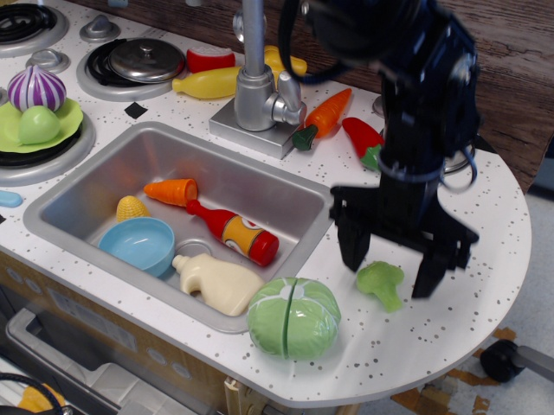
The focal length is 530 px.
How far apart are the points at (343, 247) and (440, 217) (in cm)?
7.4
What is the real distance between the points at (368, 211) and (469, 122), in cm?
8.9
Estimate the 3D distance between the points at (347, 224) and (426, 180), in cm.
7.5
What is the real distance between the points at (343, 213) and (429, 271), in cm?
7.1
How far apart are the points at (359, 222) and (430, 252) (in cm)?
5.2
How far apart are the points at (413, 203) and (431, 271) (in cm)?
5.5
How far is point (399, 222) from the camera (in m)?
0.344
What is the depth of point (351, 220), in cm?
36.7
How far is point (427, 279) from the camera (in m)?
0.359
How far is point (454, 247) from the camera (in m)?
0.351
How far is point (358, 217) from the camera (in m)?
0.374
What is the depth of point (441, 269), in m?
0.346
